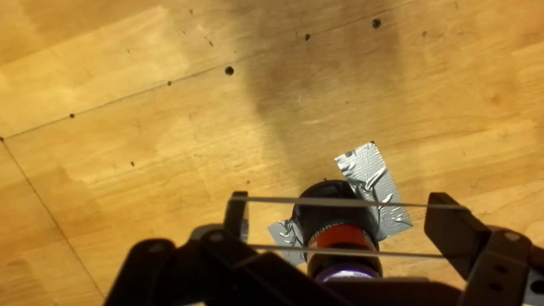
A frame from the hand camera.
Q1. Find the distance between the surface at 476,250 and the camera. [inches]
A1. 4.8 in

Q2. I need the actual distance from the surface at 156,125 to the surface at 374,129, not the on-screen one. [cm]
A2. 25.1 cm

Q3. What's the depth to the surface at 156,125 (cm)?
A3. 39.4 cm

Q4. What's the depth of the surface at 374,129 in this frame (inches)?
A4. 14.8 in

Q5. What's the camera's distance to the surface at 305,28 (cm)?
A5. 34.5 cm

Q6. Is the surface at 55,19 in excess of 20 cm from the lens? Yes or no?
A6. Yes

